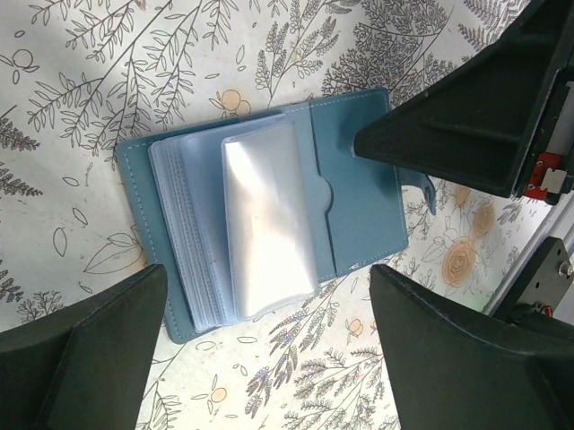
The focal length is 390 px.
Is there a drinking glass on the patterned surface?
No, there isn't one.
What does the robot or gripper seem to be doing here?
It seems to be opening or closing a small blue wallet-like case lying on a patterned surface.
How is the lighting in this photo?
The scene is brightly and fairly evenly lit, so the printed pattern is easy to see.
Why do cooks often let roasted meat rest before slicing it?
Resting helps the meat keep more of its juices when it is cut.
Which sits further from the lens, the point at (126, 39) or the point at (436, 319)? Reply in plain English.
The point at (126, 39) is further.
